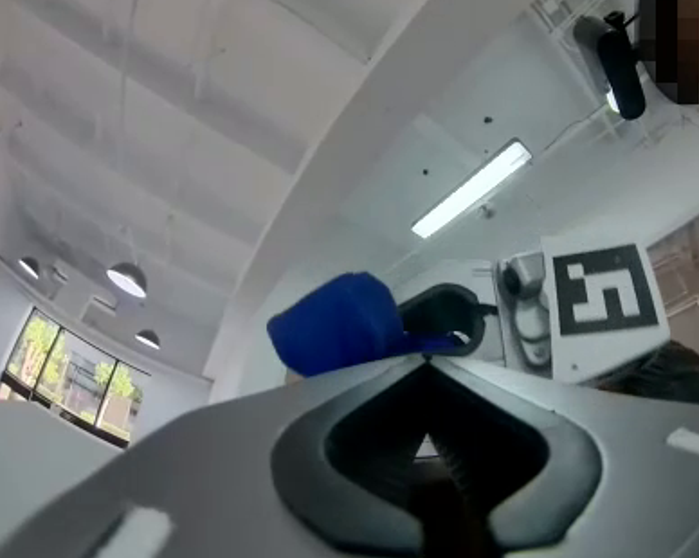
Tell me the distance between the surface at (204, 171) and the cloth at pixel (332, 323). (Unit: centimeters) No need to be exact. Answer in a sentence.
In the real scene, the surface at (204, 171) and the cloth at pixel (332, 323) are separated by 289 cm, point to point.
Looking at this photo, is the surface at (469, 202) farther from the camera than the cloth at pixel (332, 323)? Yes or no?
yes
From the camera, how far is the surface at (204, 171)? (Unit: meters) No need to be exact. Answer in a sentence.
The surface at (204, 171) sits 2.47 m from the camera.
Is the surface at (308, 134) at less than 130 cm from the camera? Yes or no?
no
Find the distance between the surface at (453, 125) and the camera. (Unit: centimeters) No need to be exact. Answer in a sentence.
The estimated depth of the surface at (453, 125) from the camera is 206 cm.
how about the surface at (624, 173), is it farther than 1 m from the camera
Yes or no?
yes
